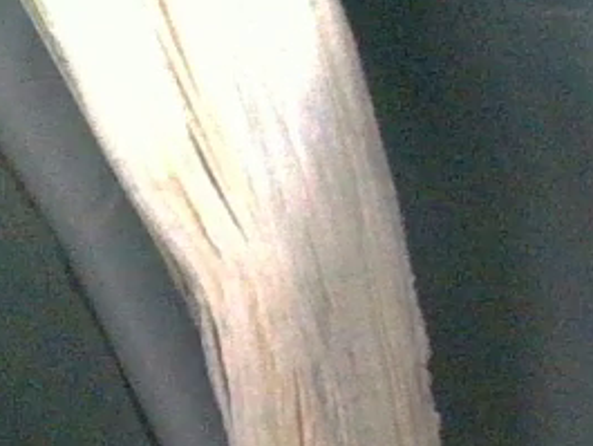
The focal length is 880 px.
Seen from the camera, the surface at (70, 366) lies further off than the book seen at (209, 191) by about 94 millimeters.
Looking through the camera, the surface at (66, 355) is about 154 millimeters away.
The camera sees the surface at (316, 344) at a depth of 62 millimeters.
